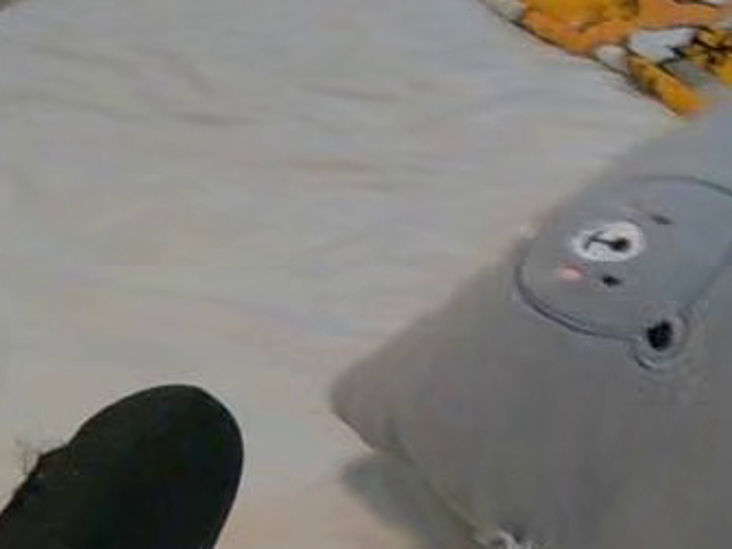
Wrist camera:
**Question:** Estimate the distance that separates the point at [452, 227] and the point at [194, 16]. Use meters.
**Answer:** Approx. 0.462 meters

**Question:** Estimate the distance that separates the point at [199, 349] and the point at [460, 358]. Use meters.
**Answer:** Approx. 0.209 meters

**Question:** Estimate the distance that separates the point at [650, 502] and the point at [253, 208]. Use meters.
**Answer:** Approx. 0.397 meters

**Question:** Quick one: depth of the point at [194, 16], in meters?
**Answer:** Approx. 0.898 meters

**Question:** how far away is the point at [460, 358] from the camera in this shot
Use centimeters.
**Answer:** Approx. 30.1 centimeters

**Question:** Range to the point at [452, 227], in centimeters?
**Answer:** Approx. 54.9 centimeters

